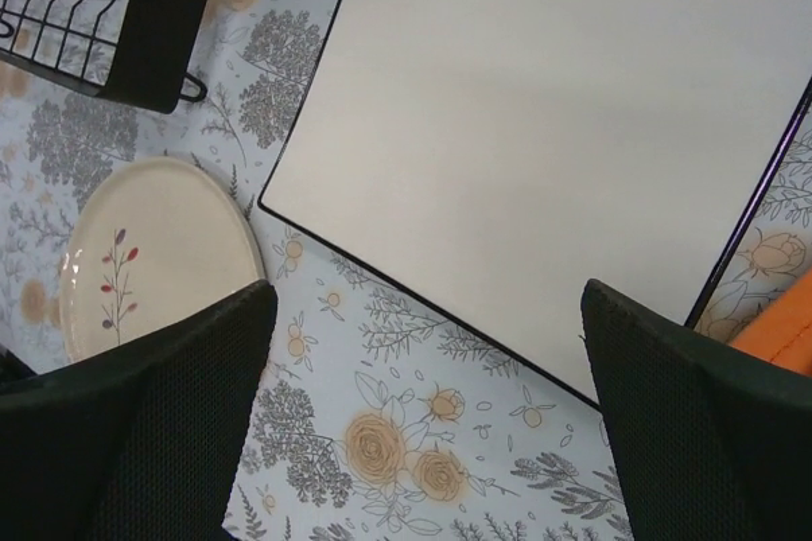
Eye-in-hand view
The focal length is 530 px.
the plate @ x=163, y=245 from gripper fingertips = 29 centimeters
